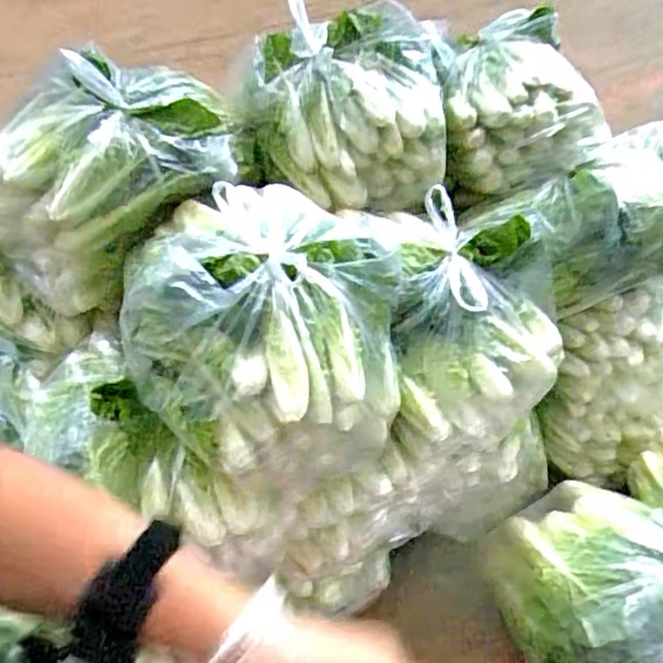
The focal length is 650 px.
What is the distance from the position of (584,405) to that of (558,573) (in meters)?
0.383

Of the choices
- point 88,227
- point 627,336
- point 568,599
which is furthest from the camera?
point 627,336

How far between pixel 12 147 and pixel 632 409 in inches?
48.69

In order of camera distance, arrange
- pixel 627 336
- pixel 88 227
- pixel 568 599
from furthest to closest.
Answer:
pixel 627 336
pixel 568 599
pixel 88 227

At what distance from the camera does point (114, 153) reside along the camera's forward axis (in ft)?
2.964

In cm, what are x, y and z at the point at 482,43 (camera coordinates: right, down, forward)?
(31.1, -59.3, 131.7)

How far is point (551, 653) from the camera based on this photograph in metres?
1.032

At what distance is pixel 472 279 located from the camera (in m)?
1.042

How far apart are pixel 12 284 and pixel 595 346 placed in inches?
41.75

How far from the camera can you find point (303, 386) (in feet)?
2.549

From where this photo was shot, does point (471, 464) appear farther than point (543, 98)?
No

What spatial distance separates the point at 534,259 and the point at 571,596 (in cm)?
55.4

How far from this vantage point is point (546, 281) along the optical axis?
3.936 feet

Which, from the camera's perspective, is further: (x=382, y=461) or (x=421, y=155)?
(x=421, y=155)

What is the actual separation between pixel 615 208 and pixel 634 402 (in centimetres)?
41.0

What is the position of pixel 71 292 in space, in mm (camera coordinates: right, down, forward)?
(-410, -62, 1014)

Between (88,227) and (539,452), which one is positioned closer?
(88,227)

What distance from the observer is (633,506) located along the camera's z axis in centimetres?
116.7

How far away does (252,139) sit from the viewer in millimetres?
1079

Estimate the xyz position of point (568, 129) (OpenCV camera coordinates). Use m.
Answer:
(0.472, -0.402, 1.282)

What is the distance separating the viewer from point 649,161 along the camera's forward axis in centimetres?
134.4

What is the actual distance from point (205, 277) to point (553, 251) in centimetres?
65.6

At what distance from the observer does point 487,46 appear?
51.77 inches
